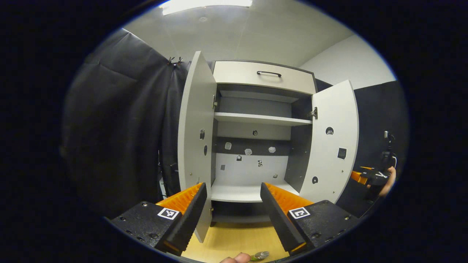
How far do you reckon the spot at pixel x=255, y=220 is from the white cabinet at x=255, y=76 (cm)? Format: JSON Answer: {"result_cm": 84.7}
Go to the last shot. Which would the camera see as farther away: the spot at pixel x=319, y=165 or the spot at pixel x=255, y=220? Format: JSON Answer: {"result": "spot at pixel x=255, y=220"}
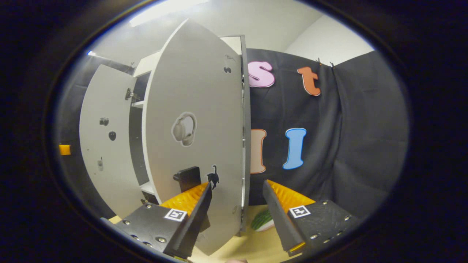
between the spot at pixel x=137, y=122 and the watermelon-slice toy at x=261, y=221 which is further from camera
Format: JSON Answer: {"result": "watermelon-slice toy at x=261, y=221"}
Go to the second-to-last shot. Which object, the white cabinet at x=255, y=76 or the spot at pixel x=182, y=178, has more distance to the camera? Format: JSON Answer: {"result": "white cabinet at x=255, y=76"}
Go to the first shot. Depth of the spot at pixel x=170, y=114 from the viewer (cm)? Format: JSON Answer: {"result_cm": 75.9}
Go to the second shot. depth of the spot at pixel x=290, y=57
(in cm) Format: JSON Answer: {"result_cm": 67.7}
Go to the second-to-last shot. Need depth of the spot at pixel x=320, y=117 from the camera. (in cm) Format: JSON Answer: {"result_cm": 39.5}
